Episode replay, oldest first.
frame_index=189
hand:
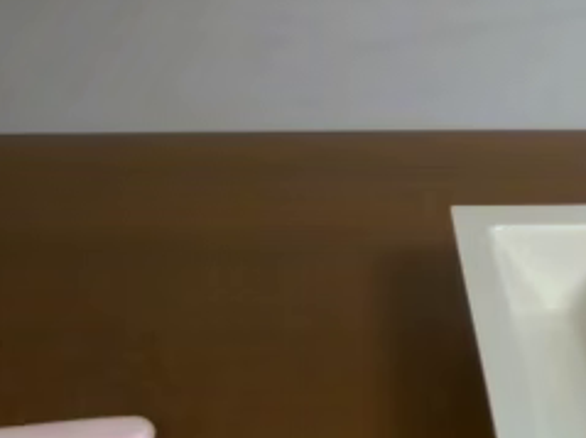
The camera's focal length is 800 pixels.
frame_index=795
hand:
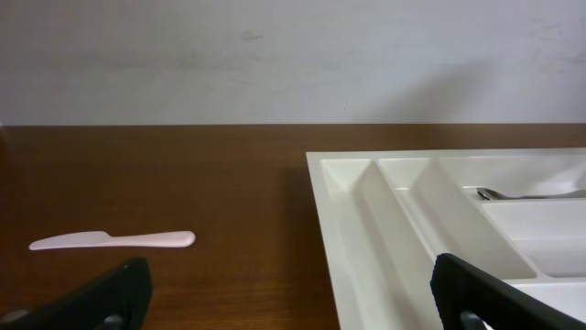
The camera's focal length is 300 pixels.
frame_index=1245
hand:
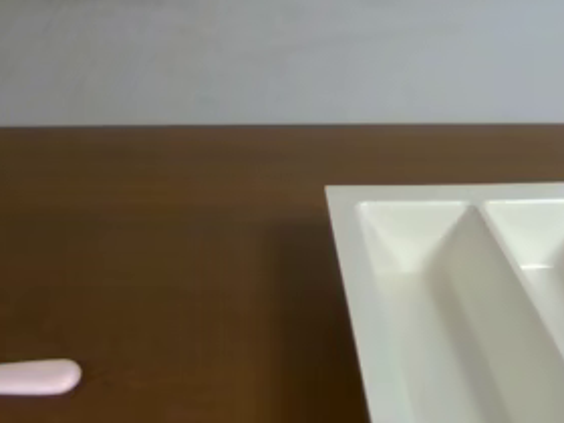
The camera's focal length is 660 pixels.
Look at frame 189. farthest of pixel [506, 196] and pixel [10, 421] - Pixel [506, 196]
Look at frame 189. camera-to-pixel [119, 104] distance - 24.4 inches
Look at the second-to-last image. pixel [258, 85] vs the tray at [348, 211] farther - Pixel [258, 85]
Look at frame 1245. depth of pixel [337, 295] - 15.7 inches
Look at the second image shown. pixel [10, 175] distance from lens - 17.1 inches
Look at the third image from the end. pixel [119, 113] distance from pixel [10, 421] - 12.1 inches
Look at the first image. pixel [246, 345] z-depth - 15.7 inches
